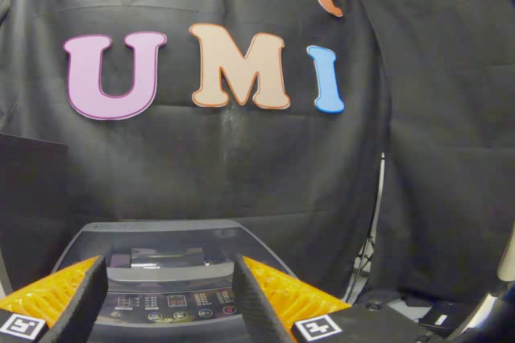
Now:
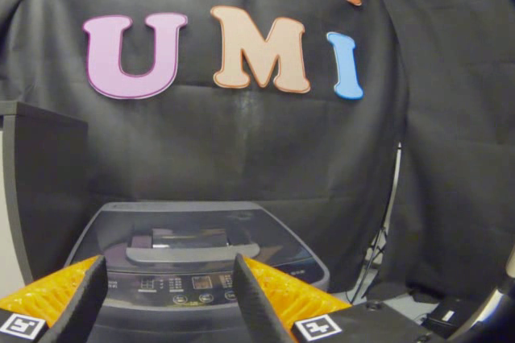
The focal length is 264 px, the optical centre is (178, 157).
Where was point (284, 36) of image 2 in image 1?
[263, 52]
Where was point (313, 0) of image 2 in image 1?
[294, 13]
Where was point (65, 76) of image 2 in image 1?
[47, 97]
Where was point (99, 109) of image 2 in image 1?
[80, 129]
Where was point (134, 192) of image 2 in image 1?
[116, 211]
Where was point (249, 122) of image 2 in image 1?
[229, 140]
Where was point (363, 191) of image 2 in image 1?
[348, 203]
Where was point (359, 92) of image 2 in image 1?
[340, 105]
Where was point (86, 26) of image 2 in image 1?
[67, 45]
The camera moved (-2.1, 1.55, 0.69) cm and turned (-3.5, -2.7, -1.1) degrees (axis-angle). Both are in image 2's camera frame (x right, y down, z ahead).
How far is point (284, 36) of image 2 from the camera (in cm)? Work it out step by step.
In image 1: (263, 52)
Lens distortion: too large to triangulate
Depth ≈ 70.4 cm
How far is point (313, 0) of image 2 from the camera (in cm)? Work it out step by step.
In image 1: (294, 13)
Lens distortion: too large to triangulate
Depth ≈ 72.5 cm
